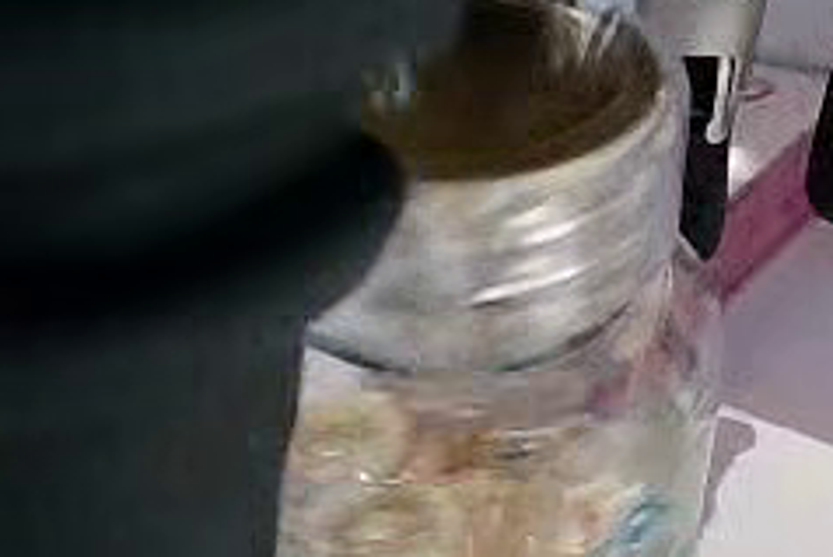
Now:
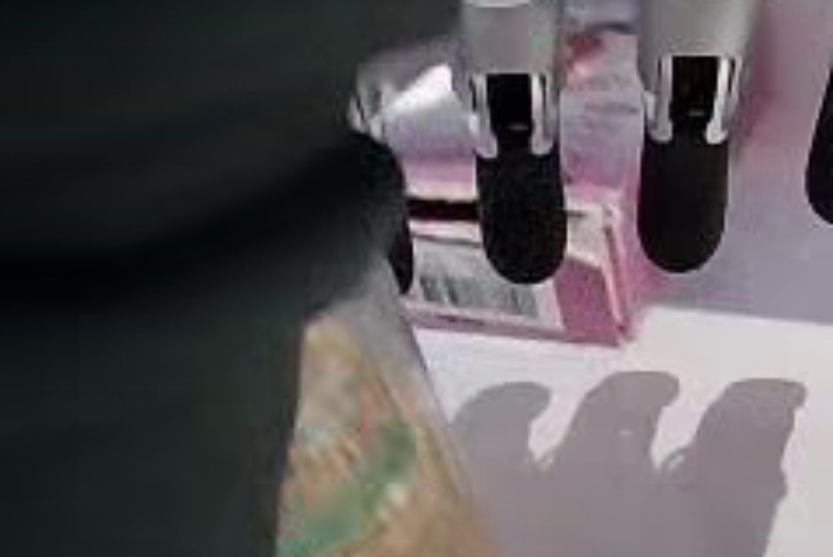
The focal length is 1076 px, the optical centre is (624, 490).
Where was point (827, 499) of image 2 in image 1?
out of view
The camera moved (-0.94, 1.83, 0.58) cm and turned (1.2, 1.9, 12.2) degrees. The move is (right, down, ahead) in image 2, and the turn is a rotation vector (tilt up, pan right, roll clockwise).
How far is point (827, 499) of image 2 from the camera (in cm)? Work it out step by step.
Match in image 1: out of view, so can't triangulate
Depth by eye ≈ 18.3 cm
